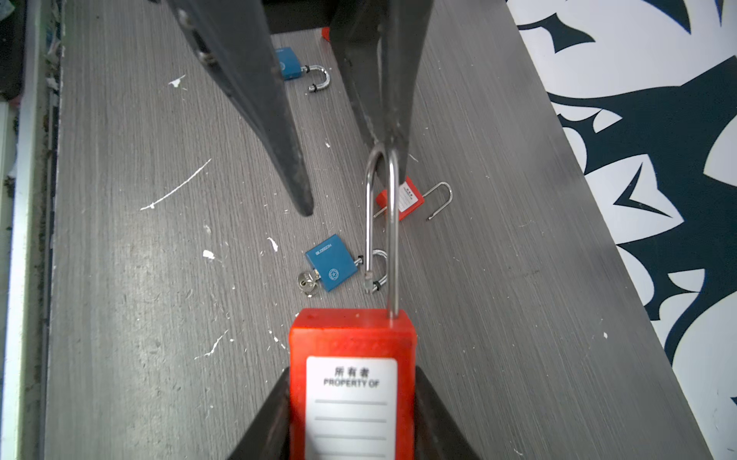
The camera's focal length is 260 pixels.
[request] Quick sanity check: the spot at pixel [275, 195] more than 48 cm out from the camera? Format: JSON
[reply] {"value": false}
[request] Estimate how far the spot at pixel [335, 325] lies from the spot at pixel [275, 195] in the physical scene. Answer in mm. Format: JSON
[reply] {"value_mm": 230}
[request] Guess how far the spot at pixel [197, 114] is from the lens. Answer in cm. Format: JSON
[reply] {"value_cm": 28.8}
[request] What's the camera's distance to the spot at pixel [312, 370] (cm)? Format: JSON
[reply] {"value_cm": 7.8}
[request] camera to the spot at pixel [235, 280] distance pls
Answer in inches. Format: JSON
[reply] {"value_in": 9.9}
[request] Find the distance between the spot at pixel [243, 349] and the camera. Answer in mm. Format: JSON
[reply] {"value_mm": 237}
